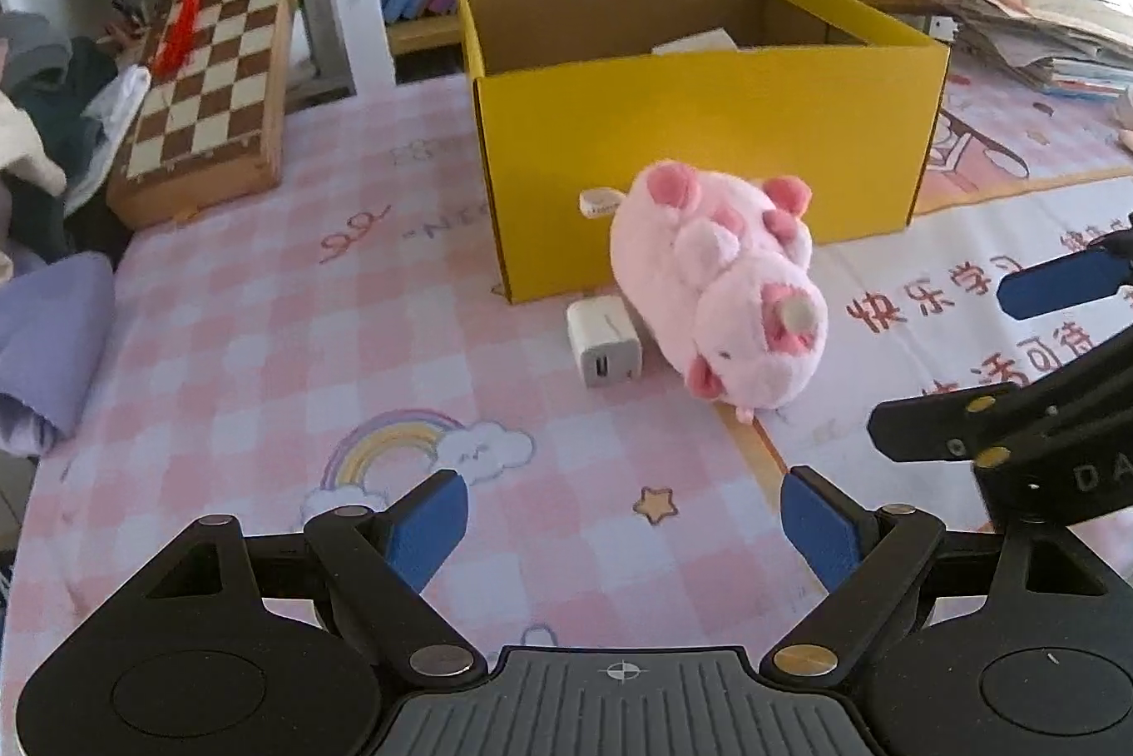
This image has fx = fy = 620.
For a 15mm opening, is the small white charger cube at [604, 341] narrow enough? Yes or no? No
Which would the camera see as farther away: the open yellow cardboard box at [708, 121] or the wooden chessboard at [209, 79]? The wooden chessboard
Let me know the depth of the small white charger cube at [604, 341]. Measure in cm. Roughly 25.0cm
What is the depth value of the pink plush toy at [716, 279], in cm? Roughly 23.0cm
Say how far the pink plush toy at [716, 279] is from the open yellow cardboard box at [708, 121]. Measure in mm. Roughly 80mm
